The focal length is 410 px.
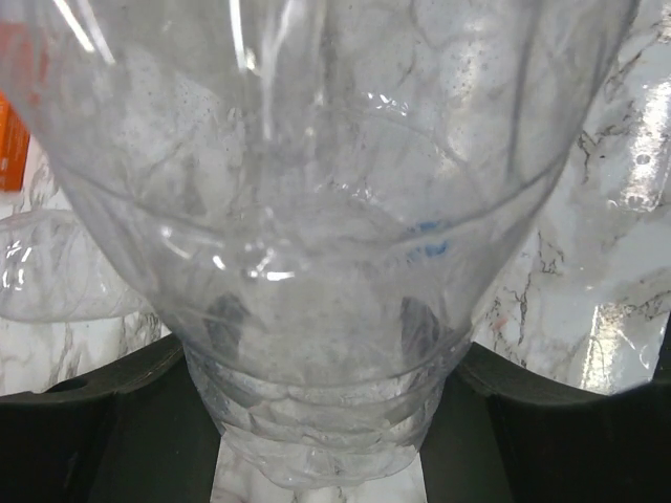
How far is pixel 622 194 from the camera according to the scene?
252 millimetres

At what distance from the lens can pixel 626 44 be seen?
0.827 feet

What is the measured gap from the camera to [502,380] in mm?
76

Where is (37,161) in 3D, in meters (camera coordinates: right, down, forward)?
(-0.336, -0.106, 0.453)

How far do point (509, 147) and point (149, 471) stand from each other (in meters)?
0.259

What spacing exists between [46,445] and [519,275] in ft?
0.893

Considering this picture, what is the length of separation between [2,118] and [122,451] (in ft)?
1.722

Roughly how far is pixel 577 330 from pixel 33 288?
1.021ft

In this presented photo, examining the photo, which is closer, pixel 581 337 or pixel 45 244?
pixel 45 244

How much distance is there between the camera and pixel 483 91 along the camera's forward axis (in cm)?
27.0

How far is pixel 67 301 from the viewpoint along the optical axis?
0.698 ft

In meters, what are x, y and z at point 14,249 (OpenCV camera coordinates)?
(-0.157, -0.003, 0.197)

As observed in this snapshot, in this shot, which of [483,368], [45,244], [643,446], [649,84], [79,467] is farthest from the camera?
[649,84]

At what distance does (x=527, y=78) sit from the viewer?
265mm

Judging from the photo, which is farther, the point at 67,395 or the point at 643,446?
the point at 67,395

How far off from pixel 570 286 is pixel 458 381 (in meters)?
0.220

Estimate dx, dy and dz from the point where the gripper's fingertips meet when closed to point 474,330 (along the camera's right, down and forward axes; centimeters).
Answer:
(10.1, 3.3, 13.5)

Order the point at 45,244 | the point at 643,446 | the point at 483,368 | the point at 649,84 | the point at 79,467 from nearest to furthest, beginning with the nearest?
the point at 643,446 < the point at 79,467 < the point at 483,368 < the point at 45,244 < the point at 649,84

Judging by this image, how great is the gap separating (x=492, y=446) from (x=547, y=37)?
28.6cm

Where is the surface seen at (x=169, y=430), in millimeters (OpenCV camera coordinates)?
(-36, 37, 87)

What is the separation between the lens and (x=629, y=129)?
0.251 meters

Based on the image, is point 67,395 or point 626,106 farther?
point 626,106

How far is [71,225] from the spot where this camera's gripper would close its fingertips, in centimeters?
15.5

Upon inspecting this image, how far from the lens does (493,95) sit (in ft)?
0.881

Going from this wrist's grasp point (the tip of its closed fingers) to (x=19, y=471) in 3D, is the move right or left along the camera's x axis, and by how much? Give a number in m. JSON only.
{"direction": "left", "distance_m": 0.034}

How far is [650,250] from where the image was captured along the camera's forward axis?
247 mm

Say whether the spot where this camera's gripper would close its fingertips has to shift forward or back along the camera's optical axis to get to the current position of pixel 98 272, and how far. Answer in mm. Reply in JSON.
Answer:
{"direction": "forward", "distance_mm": 72}
